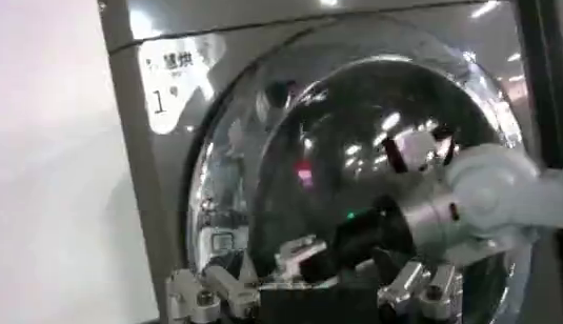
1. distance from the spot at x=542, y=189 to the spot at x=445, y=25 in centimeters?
36.2 centimetres
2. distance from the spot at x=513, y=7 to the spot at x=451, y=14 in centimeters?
11.7 centimetres
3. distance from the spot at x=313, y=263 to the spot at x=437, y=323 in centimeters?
16.4 centimetres
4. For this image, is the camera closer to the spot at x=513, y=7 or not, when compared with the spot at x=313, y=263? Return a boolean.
False
